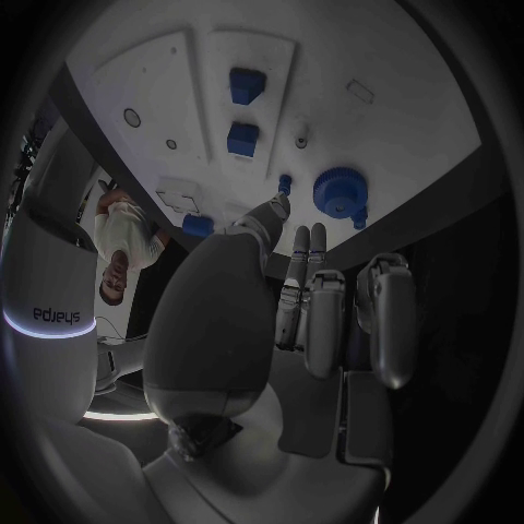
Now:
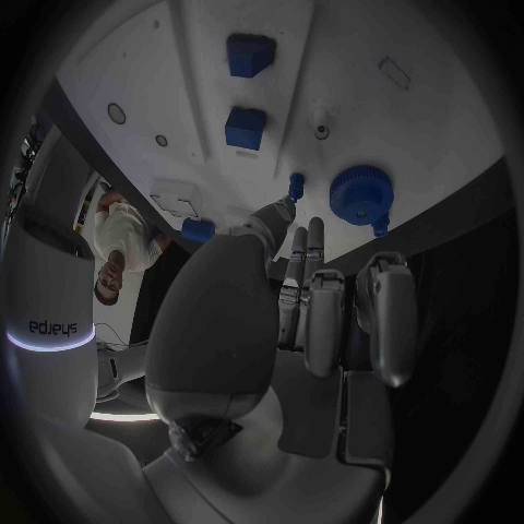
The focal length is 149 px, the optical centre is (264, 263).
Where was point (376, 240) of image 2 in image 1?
[359, 234]
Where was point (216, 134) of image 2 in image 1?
[218, 142]
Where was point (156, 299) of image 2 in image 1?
[153, 297]
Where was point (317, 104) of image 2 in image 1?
[298, 120]
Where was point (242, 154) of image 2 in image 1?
[240, 159]
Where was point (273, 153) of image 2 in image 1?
[265, 158]
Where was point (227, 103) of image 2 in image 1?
[228, 118]
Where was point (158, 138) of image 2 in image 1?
[169, 142]
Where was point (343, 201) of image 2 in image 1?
[324, 198]
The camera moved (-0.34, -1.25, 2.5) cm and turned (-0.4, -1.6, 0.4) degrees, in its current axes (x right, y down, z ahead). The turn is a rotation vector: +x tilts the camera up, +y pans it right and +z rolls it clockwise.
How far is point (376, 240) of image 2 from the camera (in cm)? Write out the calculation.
Match in image 1: (359, 234)
Lens distortion: too large to triangulate
Depth ≈ 17.7 cm
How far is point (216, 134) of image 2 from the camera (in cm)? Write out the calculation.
Match in image 1: (218, 142)
Lens distortion: too large to triangulate
Depth ≈ 9.0 cm
